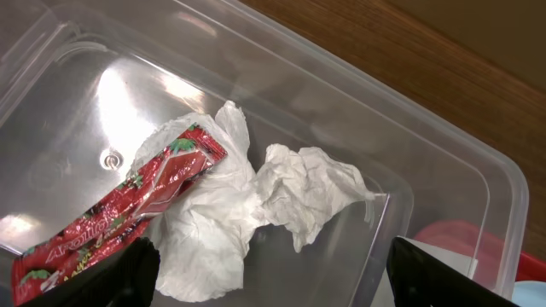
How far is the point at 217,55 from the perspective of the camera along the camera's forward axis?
174 mm

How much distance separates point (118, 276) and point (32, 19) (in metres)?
0.209

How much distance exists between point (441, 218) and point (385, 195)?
0.059m

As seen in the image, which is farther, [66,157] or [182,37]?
[66,157]

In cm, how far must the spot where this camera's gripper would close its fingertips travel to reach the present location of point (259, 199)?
9.5

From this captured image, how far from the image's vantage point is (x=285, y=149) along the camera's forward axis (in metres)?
0.200

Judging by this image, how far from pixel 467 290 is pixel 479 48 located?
302 millimetres

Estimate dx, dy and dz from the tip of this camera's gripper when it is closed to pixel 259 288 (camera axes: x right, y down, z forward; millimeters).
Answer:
(-9, 65, 108)

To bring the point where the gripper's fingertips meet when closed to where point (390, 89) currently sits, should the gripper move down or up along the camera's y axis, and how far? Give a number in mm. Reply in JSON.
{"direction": "up", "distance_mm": 66}

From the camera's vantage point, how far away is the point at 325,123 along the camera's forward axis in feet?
0.628

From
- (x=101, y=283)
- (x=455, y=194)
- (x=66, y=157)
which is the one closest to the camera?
(x=101, y=283)

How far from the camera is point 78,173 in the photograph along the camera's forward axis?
0.197 metres

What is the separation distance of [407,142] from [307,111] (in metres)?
0.065

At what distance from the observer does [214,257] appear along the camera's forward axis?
0.593 ft

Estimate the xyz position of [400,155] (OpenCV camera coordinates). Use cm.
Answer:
(8.1, 0.1, 17.6)

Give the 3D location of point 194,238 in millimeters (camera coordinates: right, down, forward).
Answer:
(-52, 56, 183)

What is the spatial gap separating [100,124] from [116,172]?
38 millimetres

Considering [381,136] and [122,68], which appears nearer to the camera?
[381,136]

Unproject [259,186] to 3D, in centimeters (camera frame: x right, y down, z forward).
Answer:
(-1.0, 2.2, 19.0)

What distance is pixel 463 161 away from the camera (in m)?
0.140

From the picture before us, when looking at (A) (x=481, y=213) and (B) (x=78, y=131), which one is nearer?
(A) (x=481, y=213)

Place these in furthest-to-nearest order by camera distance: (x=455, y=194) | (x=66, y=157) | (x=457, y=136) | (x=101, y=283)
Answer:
(x=66, y=157) > (x=455, y=194) > (x=457, y=136) > (x=101, y=283)

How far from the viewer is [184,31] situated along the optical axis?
0.163 meters

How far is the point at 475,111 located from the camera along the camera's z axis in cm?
26.6

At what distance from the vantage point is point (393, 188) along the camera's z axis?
0.226 m

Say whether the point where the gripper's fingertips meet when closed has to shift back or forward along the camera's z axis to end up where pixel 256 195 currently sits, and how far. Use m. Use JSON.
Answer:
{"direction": "forward", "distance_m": 0.094}

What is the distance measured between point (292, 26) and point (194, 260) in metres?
0.205
